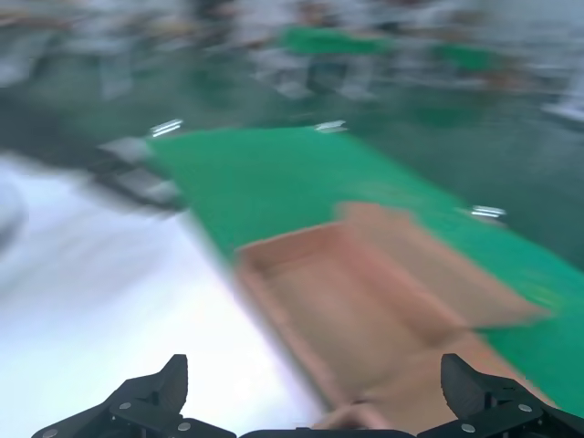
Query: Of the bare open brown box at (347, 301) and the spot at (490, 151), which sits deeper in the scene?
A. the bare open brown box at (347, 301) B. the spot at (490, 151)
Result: B. the spot at (490, 151)
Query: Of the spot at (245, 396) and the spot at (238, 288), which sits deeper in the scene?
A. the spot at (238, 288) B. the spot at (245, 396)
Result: A. the spot at (238, 288)
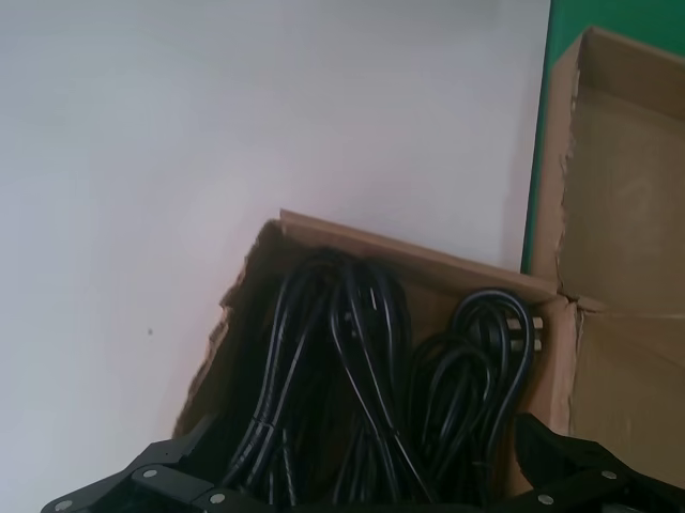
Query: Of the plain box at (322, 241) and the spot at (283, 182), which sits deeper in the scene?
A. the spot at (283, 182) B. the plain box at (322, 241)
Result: A. the spot at (283, 182)
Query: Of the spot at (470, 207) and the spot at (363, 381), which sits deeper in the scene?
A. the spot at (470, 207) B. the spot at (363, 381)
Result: A. the spot at (470, 207)
